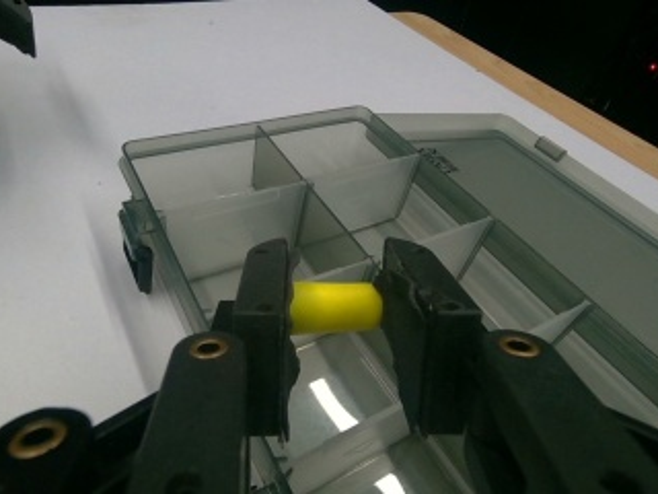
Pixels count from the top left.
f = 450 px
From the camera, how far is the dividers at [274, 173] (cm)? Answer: It's about 21.0 cm away.
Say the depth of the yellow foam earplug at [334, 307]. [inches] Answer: Approximately 3.9 in.
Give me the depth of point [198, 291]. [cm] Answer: I'd estimate 18.9 cm.
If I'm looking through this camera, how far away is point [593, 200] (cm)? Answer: Estimated at 28.7 cm.
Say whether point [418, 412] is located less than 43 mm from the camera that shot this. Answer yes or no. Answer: no
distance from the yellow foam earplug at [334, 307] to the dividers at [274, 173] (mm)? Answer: It comes to 124 mm.
